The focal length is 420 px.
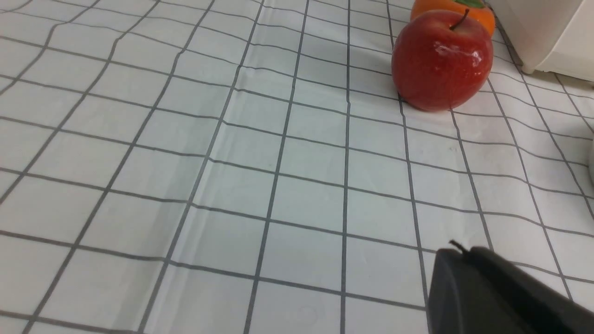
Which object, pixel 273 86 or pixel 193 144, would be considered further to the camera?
pixel 273 86

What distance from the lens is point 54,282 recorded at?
0.187m

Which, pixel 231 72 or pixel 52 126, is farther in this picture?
pixel 231 72

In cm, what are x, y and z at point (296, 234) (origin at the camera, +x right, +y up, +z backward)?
(-0.2, -3.5, -23.3)

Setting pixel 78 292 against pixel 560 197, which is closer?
pixel 78 292

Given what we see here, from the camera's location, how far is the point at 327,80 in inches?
13.69

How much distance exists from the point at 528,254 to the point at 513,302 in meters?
0.197

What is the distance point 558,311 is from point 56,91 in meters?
0.294

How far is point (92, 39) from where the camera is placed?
32.0 centimetres

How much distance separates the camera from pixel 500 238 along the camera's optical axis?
0.869 feet

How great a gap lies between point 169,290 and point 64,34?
233 millimetres

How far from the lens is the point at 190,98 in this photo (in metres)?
0.294

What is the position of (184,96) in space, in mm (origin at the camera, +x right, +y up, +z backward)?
(-81, 53, -295)

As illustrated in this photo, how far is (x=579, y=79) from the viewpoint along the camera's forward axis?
430 millimetres

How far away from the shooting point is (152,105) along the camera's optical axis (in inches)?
11.05

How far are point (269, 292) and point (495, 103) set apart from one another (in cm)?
28.4

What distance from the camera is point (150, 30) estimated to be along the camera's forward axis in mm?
344
